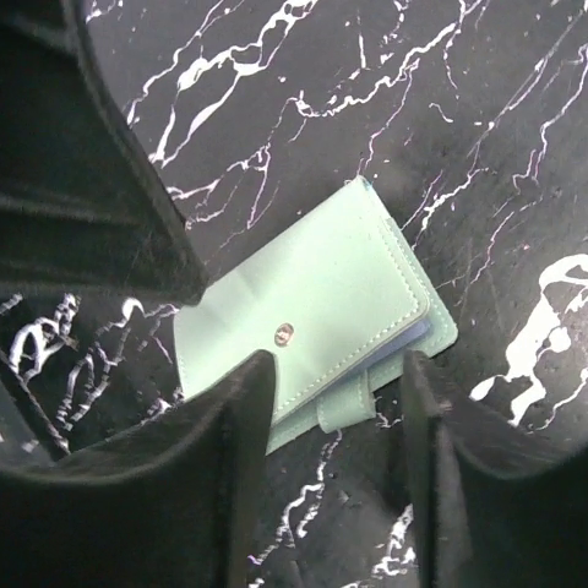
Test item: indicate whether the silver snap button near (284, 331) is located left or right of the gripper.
left

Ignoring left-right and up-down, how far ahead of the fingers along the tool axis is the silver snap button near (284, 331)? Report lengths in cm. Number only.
3.6

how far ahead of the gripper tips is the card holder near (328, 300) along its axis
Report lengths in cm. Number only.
4.1

